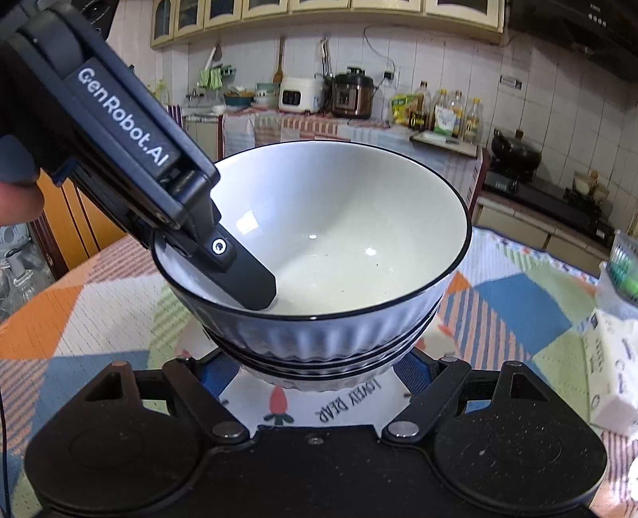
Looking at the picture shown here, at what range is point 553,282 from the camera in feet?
1.163

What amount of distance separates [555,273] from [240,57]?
7.080 feet

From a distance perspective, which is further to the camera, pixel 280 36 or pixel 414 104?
pixel 280 36

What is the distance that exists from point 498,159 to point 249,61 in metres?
1.657

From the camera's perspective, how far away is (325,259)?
0.145 metres

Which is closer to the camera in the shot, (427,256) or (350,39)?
(427,256)

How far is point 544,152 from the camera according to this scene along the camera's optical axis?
42.14 inches

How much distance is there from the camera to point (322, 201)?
14.9cm

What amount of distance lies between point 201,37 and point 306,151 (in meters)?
2.374

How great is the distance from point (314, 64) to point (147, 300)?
1.732 meters

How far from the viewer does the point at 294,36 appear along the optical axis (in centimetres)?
137.7

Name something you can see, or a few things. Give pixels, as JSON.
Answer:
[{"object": "white box", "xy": [614, 367]}, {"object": "plates", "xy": [319, 380]}]

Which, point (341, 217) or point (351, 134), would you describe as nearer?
point (341, 217)

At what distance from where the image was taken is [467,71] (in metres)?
1.078

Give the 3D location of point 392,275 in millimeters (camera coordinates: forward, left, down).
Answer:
(129, -35, -1)

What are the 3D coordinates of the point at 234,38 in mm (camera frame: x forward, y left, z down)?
(1535, 561, -1682)

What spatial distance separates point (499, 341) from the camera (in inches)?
10.47

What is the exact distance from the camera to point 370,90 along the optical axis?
4.217 feet
